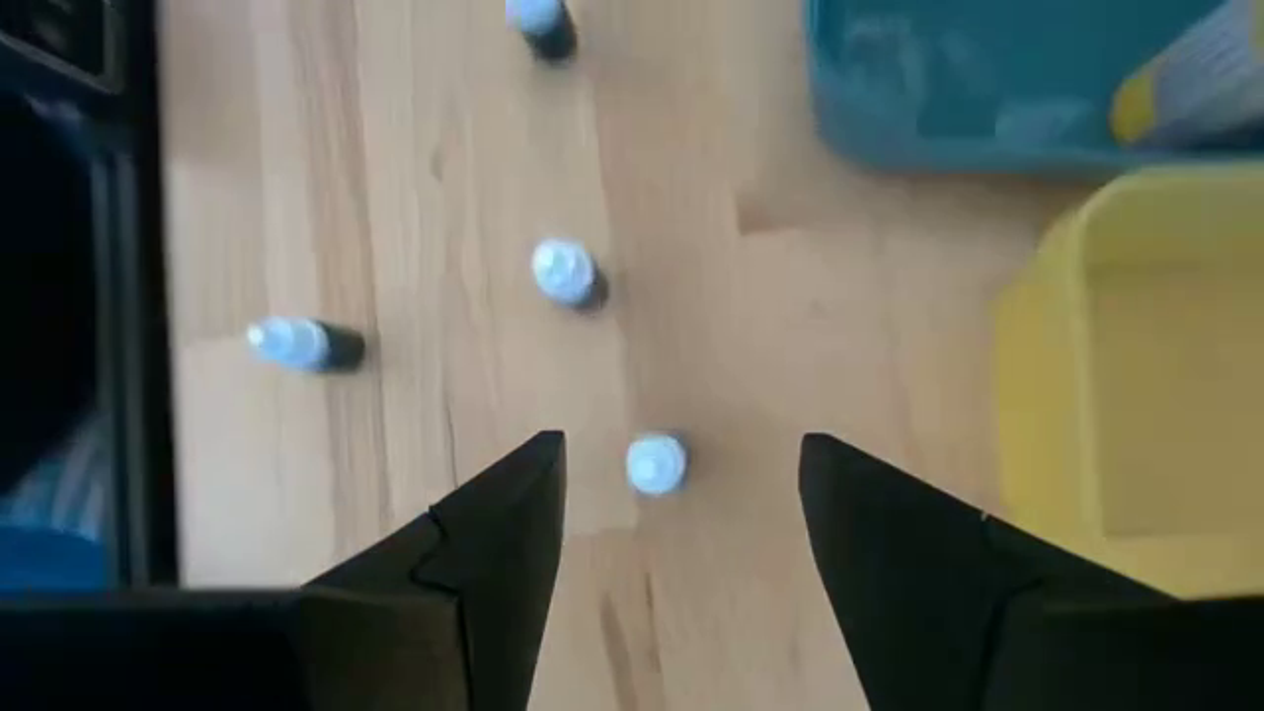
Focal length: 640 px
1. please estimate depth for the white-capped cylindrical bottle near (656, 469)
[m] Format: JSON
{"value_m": 0.186}
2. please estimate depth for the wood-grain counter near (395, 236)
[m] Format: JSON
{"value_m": 0.249}
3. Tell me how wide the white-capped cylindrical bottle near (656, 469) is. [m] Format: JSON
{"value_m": 0.019}
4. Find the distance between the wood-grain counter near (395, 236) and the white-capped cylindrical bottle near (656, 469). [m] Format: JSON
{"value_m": 0.142}
